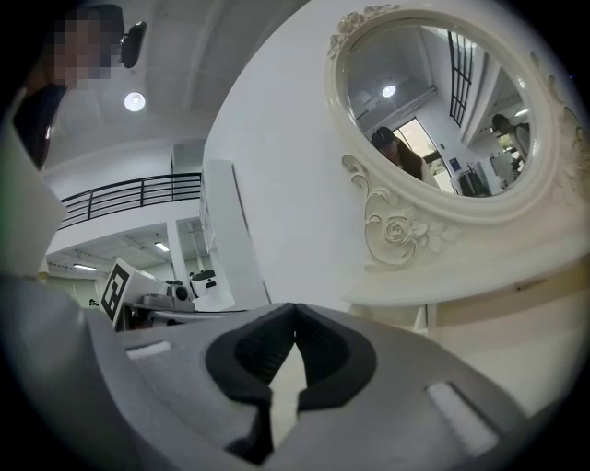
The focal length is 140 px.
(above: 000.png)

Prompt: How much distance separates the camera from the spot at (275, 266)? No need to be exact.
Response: Somewhere near 82 centimeters.

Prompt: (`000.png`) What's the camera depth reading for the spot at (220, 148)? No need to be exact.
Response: Maybe 139 centimeters.

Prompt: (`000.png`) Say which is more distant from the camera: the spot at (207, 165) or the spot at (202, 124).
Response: Probably the spot at (202, 124).

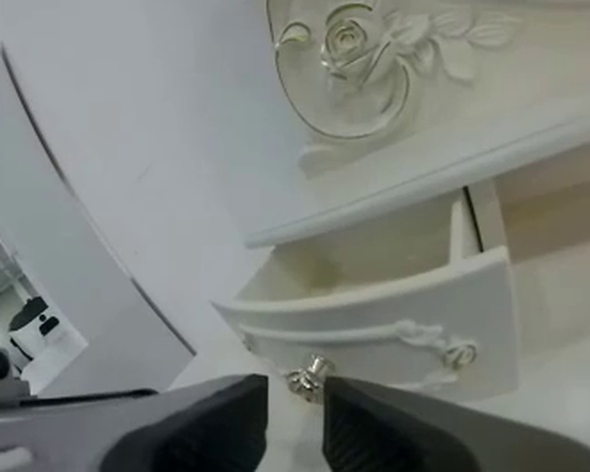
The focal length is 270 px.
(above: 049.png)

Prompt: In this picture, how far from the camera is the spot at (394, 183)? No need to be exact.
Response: Depth: 14 centimeters.

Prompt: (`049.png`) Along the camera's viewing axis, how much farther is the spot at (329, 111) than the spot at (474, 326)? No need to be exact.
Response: The gap is 17 centimeters.

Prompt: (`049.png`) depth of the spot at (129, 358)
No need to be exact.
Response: It's 76 centimeters away.

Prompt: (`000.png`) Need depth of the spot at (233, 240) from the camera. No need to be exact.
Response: The spot at (233, 240) sits about 96 centimeters away.

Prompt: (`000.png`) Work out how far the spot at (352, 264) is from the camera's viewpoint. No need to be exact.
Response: Estimated at 43 centimeters.

